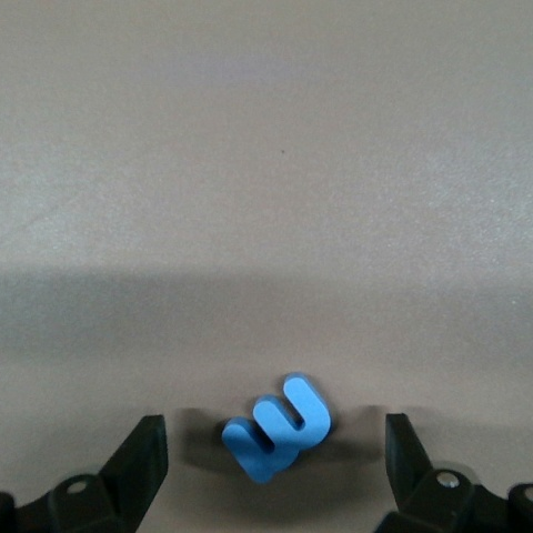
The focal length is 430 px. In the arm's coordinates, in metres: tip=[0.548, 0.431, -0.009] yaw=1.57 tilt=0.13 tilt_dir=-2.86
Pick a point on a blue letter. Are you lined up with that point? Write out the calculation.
Blue letter: at (277, 429)
Spot straight below the gripper: (276, 424)
Offset right in the image ≈ 0.002 m
Offset up in the image ≈ 0.001 m
Image right, in the arm's axes = (cos(yaw), sin(yaw)) = (cos(1.57), sin(1.57)) = (0.001, 1.000)
Image up, in the arm's axes = (-sin(yaw), cos(yaw)) = (-1.000, 0.001)
Move = offset right · image right + offset up · image up = 0.002 · (0.001, 1.000) + 0.001 · (-1.000, 0.001) = (-0.001, 0.002) m
Target = tip + move = (0.548, 0.431) + (-0.001, 0.002) = (0.547, 0.433) m
Distance to move = √((-0.001)² + 0.002²) = 0.002 m
Lined up (within 0.02 m)? 0.002 < 0.02, so yes
